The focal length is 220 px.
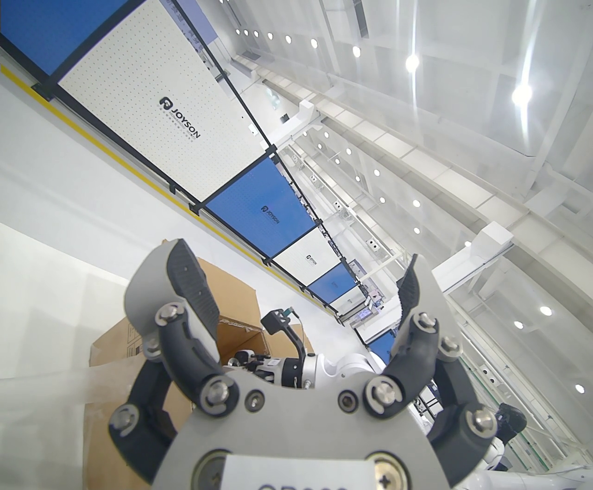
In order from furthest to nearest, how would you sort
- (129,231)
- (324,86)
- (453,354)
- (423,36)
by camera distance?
(324,86) → (423,36) → (129,231) → (453,354)

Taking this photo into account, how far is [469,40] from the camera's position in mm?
3575

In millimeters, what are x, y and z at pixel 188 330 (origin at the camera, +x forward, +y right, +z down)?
(75, -39, 30)

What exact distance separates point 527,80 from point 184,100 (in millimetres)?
5227

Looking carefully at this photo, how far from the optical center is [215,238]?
2560mm

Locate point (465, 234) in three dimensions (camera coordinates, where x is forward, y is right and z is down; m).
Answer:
(5.625, 4.220, -0.263)

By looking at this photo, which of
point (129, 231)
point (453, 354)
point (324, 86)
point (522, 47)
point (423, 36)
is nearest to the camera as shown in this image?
point (453, 354)

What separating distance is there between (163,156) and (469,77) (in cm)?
555.4

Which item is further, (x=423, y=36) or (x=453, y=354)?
(x=423, y=36)

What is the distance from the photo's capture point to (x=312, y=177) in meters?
8.059

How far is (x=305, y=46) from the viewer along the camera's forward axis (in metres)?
6.930

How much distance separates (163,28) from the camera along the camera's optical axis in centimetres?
147.9

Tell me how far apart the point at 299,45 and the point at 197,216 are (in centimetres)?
794.0

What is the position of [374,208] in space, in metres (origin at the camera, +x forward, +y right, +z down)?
(8.093, 2.620, -1.322)

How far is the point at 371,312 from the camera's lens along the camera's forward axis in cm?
624.1

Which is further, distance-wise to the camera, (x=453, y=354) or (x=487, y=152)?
(x=487, y=152)

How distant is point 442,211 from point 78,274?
700.8 cm

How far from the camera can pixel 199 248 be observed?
2.149 metres

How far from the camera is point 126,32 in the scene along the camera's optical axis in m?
1.452

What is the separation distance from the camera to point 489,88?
3861mm

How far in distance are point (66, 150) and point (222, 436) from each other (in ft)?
7.017

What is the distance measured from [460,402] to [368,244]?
25.499 feet

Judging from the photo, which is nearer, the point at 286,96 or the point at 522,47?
the point at 522,47
